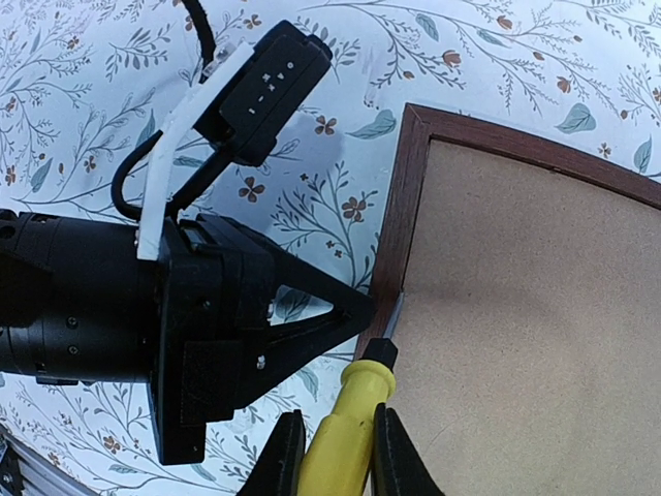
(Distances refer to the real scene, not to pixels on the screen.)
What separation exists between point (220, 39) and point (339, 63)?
0.082 metres

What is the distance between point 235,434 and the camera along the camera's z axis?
0.190m

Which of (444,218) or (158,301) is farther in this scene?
(444,218)

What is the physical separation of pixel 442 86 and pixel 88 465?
378 millimetres

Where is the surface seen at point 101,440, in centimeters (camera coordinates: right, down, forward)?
(-17.5, 14.7, 19.9)

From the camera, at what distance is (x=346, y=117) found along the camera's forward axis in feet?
0.614

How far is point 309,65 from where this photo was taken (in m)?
0.108

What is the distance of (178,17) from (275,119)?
180 millimetres

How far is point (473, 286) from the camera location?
171mm

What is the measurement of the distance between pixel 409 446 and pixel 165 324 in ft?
0.204

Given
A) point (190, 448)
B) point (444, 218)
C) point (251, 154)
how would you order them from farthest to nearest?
point (444, 218), point (251, 154), point (190, 448)

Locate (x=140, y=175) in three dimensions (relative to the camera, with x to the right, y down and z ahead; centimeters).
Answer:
(-12.2, -4.5, 19.9)

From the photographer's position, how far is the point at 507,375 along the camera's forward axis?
168mm

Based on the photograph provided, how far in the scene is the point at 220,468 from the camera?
0.624ft

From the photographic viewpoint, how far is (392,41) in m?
0.186

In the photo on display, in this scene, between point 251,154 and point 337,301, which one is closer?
point 251,154

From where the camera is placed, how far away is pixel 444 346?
17.2 centimetres
